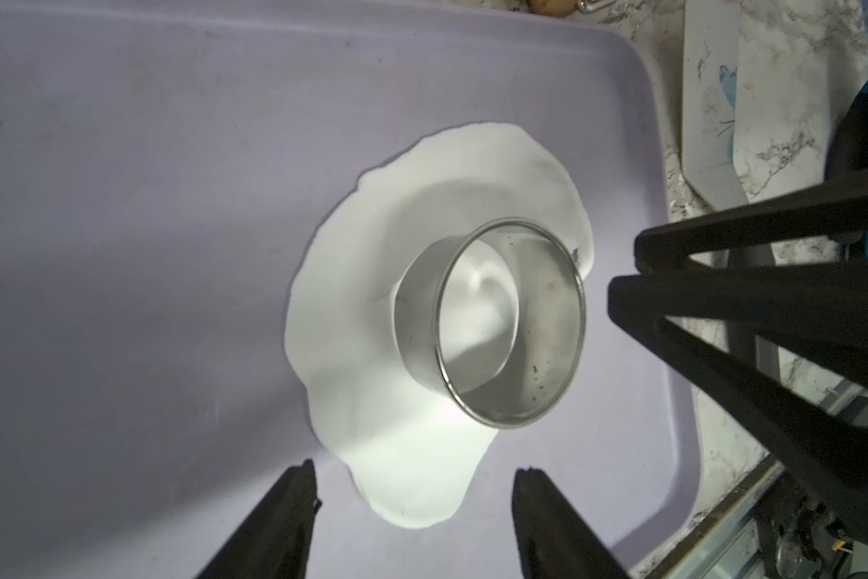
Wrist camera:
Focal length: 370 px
Distance from the fingertips to the dough at (475,175): 12.7cm.
The lateral shift required before the jaws line up with the purple tray at (136,122) is 9.0cm left.
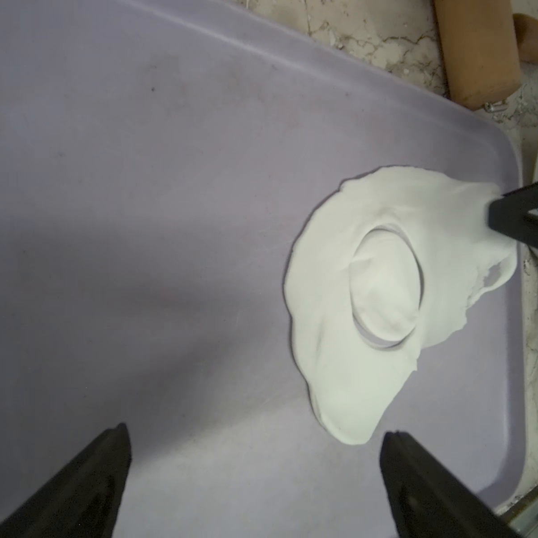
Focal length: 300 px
Distance from the fingertips to the dough at (398,251): 14.9cm.
